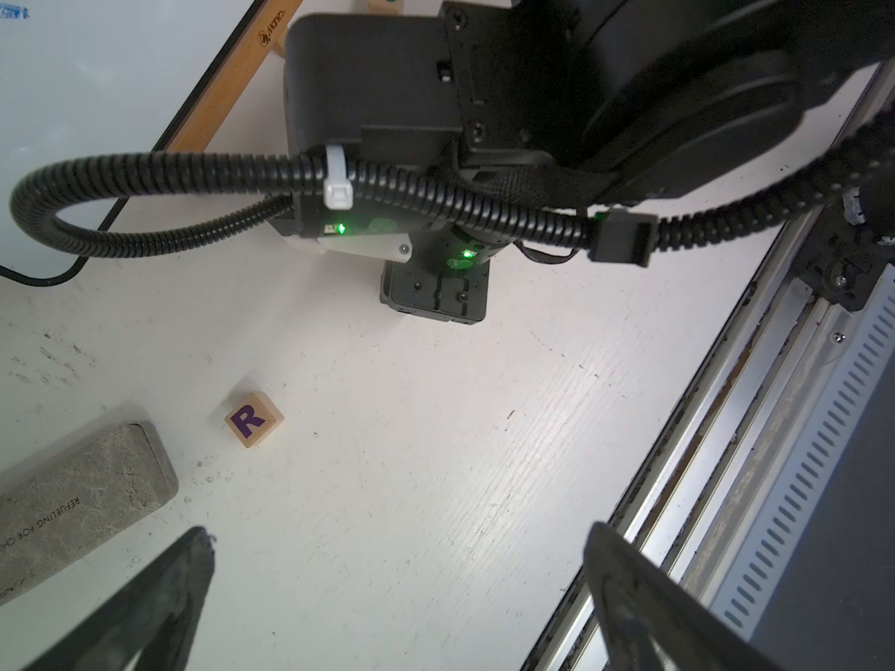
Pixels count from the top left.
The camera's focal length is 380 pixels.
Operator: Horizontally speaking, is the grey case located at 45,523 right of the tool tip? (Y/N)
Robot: N
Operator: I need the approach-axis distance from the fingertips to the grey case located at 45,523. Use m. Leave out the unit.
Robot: 0.122
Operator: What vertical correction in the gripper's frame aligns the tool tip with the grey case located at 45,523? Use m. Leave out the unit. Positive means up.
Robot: -0.151
